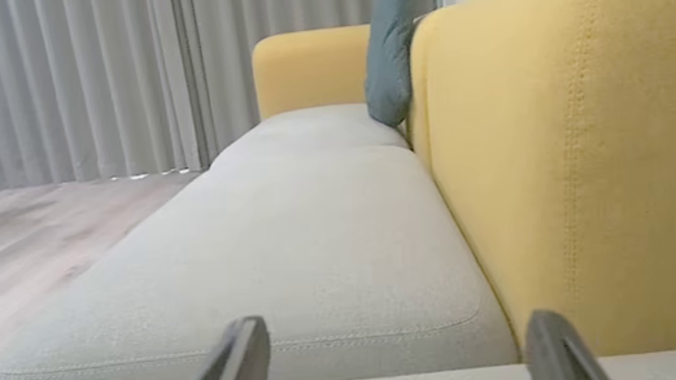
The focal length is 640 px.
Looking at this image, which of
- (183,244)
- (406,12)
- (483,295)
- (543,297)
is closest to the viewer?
(543,297)

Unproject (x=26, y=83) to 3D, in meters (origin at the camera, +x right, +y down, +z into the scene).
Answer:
(-1.764, -0.590, 3.891)

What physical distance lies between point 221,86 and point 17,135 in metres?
1.235

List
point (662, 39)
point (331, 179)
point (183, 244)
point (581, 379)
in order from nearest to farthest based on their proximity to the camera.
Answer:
point (581, 379) → point (662, 39) → point (183, 244) → point (331, 179)

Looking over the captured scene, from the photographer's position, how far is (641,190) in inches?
20.26

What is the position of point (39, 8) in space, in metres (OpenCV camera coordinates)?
(-1.633, -0.983, 3.808)

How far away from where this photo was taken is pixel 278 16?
379.4cm

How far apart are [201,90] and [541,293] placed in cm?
348.7

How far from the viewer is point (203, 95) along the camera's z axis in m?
3.883

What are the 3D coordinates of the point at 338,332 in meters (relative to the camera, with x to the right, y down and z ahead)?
(0.000, 0.141, 0.624)

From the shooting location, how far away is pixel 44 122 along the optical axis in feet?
12.906

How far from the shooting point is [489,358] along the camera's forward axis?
2.058 feet

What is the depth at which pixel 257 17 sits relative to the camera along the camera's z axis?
3.795 meters

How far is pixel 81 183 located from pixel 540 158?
3710 mm

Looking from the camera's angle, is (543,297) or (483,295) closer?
(543,297)

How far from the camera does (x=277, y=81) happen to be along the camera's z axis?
9.865 ft

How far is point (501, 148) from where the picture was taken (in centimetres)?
70.0

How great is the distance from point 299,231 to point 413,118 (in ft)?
3.468

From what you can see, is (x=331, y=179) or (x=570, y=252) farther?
(x=331, y=179)

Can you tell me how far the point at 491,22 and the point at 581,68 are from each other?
0.323m

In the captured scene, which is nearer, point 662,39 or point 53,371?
point 662,39

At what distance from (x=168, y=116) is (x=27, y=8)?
0.920m

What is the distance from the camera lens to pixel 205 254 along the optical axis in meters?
0.818
